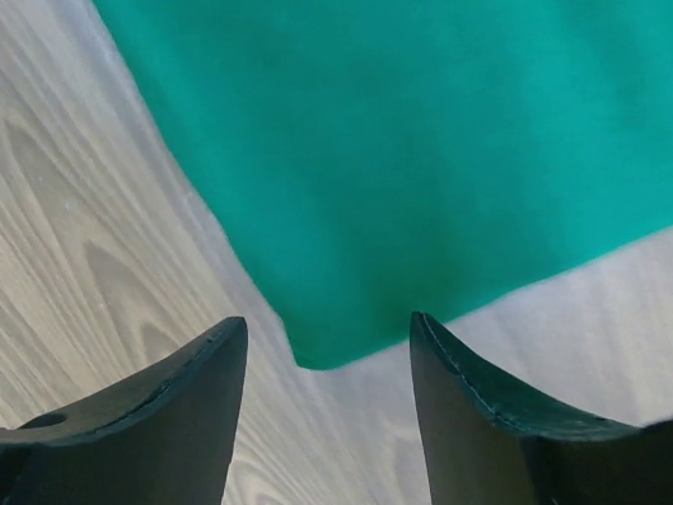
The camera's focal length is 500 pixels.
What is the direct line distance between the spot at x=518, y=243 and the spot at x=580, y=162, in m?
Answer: about 0.031 m
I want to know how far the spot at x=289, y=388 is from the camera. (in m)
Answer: about 0.194 m
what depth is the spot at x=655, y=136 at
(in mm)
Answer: about 147 mm
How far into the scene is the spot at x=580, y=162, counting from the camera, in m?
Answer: about 0.151 m
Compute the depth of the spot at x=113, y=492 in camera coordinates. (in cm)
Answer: about 6.5 cm
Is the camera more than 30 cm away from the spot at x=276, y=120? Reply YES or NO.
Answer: NO
